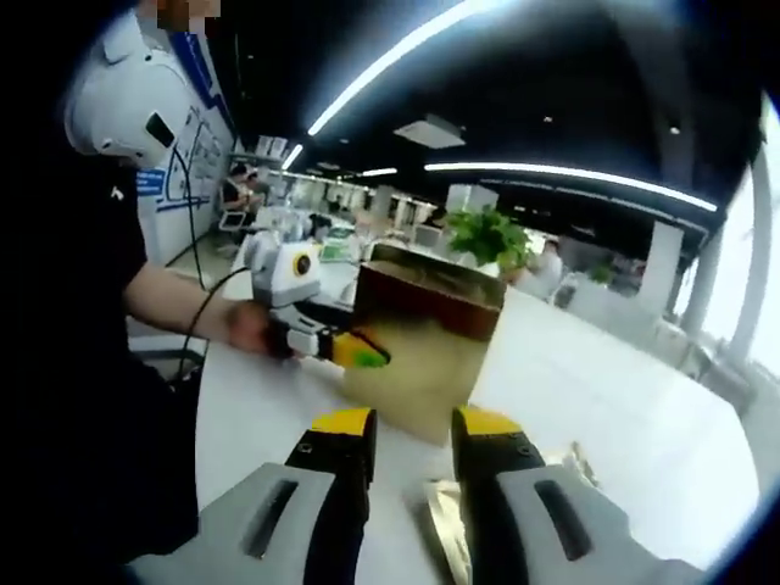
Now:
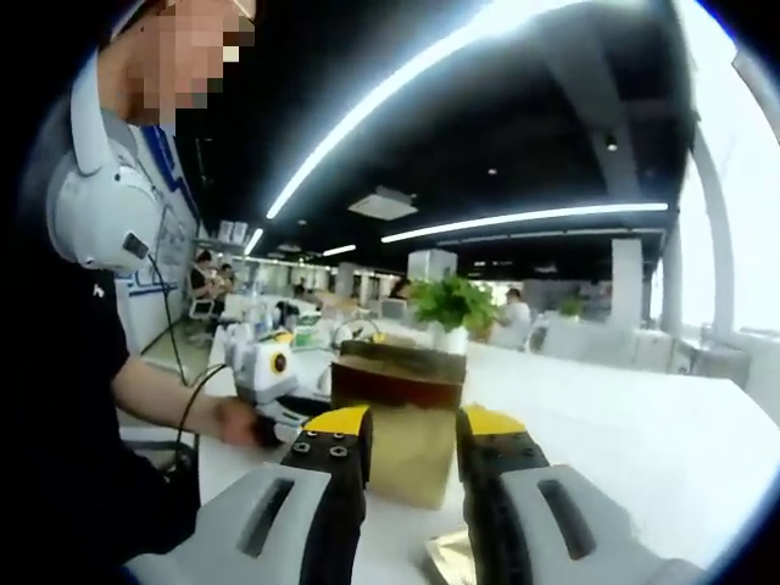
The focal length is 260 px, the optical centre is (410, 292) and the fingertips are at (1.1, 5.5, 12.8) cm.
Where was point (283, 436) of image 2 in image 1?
[295, 344]
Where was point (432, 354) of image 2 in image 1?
[469, 271]
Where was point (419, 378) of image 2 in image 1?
[453, 295]
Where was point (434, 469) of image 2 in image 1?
[447, 404]
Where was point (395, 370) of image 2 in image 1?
[428, 282]
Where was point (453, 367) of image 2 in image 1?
[491, 289]
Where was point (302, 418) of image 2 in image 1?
[319, 326]
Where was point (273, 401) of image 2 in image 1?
[290, 305]
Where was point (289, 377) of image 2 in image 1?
[311, 282]
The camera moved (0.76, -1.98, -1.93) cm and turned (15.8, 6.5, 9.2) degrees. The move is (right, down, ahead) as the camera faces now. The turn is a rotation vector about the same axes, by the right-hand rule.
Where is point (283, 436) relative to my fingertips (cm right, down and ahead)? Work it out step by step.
Same point in image 1: (295, 344)
Lens distortion: too large to triangulate
Depth ≈ 21.5 cm
Right of the camera ≈ -13.2 cm
Down from the camera ≈ 15.0 cm
Offset = (right, down, depth) - fingertips = (-13.2, 15.0, 21.5) - (1.1, 5.5, 12.8) = (-14.3, 9.5, 8.7) cm
If I closed now, would that point be between the fingertips? no
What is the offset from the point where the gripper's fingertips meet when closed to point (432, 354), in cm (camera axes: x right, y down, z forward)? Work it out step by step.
Same point in image 1: (469, 271)
Lens distortion: too large to triangulate
Depth ≈ 23.6 cm
Right of the camera = (x - centre x) * depth / focal length = (432 - 410) * 23.6 / 260 = 2.0 cm
Down from the camera = (y - centre y) * depth / focal length = (354 - 292) * 23.6 / 260 = 5.6 cm
Offset = (right, down, depth) - fingertips = (2.0, 5.6, 23.6) - (1.1, 5.5, 12.8) = (0.9, 0.1, 10.8) cm
If I closed now, would that point be between the fingertips? no
